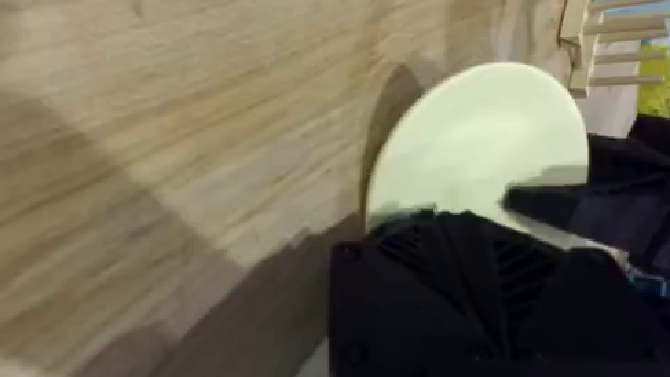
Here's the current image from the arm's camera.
Check if the spot at (615,32) is closer to camera than the spot at (80,84).
No.

depth from camera for the spot at (350,255)
A rough figure will do.
I'd estimate 162 mm.

Distance, the spot at (304,4) to the spot at (131,32)? A rough figure will do.
Straight line: 62 mm.

How far do you reckon the spot at (615,32) is from the spot at (589,127)? A rough figure will do.
Looks like 166 mm.

Which of these two is further from the camera: the spot at (85,25), the spot at (304,4)?
The spot at (304,4) is further.

